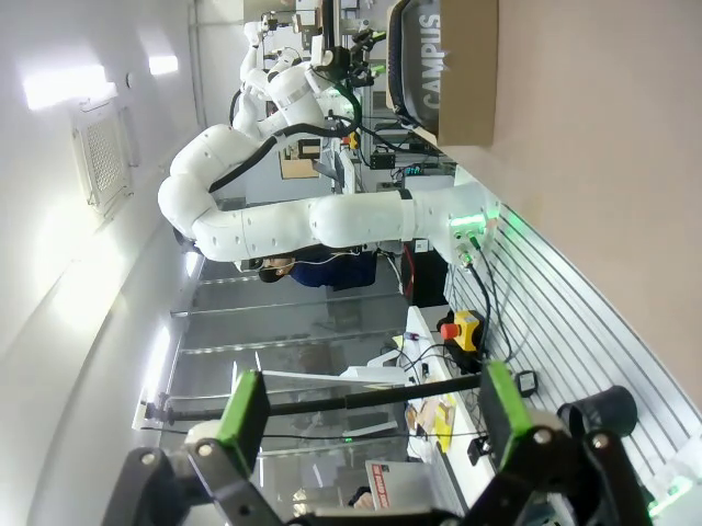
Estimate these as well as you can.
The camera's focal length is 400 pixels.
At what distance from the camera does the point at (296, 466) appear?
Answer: Roughly 2.68m.
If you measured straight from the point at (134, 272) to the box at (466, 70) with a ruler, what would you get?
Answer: Roughly 3.14m.
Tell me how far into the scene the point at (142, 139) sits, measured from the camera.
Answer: Roughly 3.05m.
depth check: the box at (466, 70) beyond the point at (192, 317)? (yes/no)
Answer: No.
